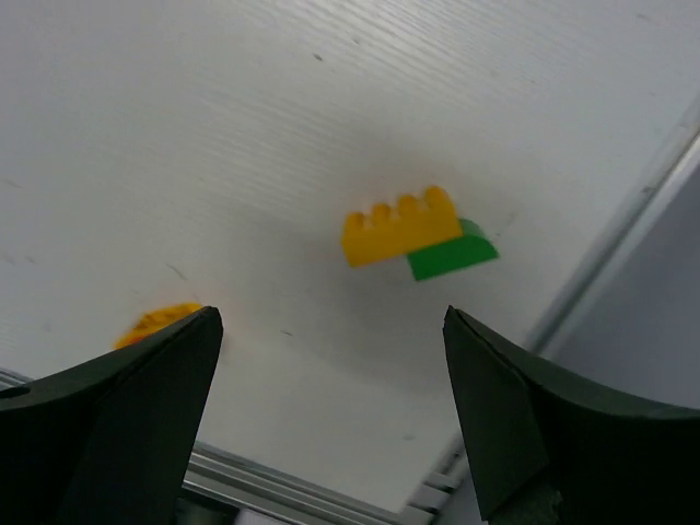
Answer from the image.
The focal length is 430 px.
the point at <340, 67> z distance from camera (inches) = 8.9
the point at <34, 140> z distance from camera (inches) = 9.8
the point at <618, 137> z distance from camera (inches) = 9.2
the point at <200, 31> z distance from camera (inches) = 8.7
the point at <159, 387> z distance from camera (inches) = 3.9
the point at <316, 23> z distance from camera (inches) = 8.6
